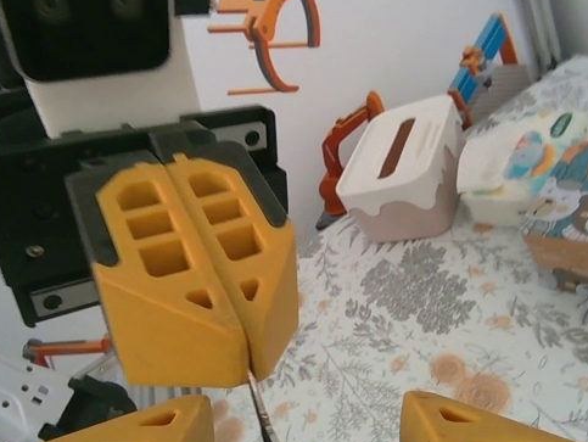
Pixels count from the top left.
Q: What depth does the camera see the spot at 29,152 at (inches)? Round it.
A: That's 5 inches.
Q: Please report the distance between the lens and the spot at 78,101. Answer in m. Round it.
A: Around 0.15 meters.
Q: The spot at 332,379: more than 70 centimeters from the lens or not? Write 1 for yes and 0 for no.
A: 0
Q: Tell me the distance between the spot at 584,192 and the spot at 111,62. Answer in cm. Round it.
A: That's roughly 40 centimeters.
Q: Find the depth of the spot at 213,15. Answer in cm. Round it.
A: 63 centimeters, roughly.
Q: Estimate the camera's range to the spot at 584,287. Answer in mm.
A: 404 millimeters, roughly.
